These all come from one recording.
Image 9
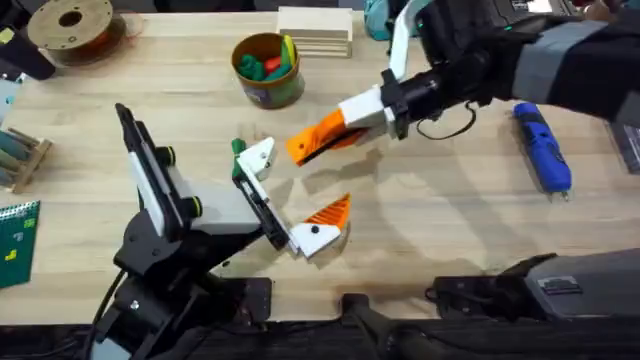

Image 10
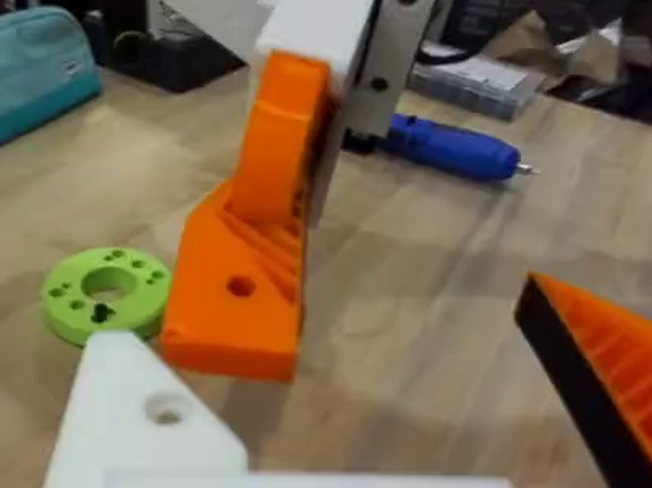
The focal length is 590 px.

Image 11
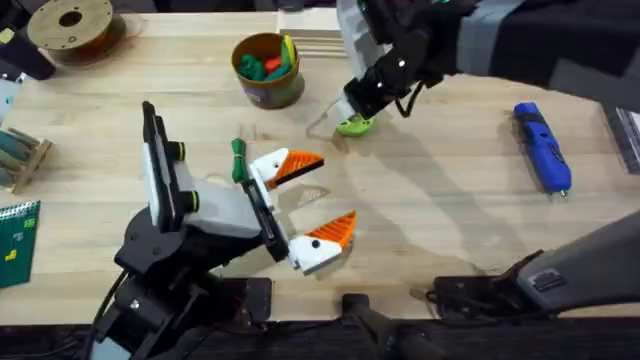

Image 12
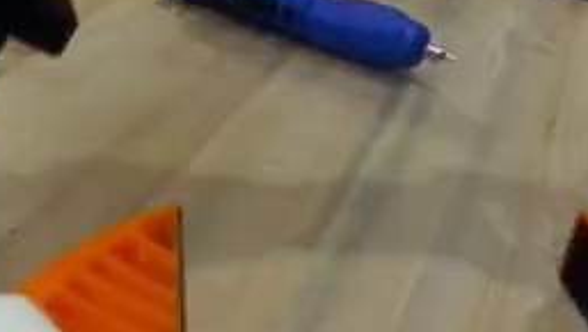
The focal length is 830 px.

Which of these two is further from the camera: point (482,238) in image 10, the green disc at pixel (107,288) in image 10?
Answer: point (482,238) in image 10
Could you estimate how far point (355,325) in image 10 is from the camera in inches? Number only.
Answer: 16.9
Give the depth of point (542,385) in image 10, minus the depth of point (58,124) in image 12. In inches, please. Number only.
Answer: -2.6
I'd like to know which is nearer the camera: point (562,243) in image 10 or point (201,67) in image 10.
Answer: point (562,243) in image 10
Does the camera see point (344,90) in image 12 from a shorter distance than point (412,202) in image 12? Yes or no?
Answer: No
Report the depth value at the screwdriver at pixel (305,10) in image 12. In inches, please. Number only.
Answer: 25.1
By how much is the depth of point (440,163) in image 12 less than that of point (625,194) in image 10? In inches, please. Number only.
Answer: 4.6
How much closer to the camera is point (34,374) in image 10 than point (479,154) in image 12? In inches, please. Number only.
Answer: 10.1
